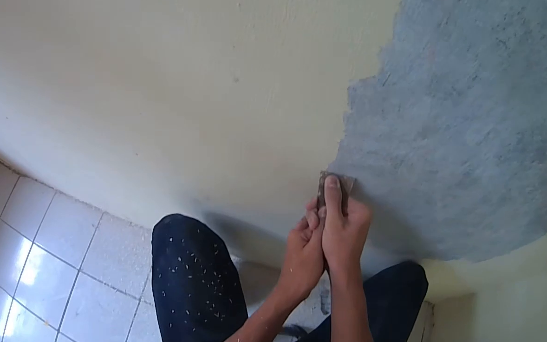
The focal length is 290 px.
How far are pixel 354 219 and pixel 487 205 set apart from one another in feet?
0.751

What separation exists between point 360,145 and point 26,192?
1557 millimetres

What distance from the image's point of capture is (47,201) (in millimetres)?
1074

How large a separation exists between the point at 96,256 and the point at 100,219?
168mm

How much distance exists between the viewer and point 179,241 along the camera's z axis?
21.20 inches

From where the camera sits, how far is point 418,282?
59.9cm

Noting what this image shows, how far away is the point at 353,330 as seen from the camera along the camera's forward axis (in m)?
0.354

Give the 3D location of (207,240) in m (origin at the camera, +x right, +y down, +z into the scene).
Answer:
(-0.139, 0.148, 0.589)

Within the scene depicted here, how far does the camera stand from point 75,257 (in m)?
0.974

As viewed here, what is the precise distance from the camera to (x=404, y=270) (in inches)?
25.47

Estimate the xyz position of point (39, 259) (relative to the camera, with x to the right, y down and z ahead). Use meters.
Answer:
(-1.060, 0.410, 0.937)

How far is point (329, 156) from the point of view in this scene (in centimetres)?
35.7

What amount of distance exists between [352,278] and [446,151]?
0.204 meters

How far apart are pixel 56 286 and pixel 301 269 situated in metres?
1.170

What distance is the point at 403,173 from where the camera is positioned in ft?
1.146

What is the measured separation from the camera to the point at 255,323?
14.21 inches

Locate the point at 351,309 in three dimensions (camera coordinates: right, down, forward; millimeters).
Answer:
(111, 192, 357)

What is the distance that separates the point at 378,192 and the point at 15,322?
59.45 inches
